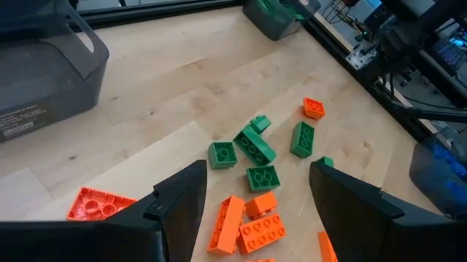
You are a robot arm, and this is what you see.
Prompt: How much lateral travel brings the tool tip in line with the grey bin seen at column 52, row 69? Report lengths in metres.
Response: left: 0.250 m

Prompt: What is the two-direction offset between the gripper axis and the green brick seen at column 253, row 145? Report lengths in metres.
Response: right: 0.016 m, down: 0.085 m

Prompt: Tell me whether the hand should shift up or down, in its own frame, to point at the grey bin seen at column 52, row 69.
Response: up

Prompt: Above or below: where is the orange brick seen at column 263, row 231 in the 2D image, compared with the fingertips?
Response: below

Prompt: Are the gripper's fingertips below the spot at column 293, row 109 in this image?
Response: yes

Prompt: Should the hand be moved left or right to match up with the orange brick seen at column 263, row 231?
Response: right

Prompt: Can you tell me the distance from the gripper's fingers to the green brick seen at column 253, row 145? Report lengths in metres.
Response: about 0.249 m

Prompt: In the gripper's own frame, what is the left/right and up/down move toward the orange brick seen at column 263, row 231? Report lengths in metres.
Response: right: 0.025 m, down: 0.165 m

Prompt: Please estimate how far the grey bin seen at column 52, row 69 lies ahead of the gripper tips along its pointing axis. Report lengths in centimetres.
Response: about 21.8 cm

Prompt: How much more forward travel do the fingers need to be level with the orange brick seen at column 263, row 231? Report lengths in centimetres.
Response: about 14.3 cm

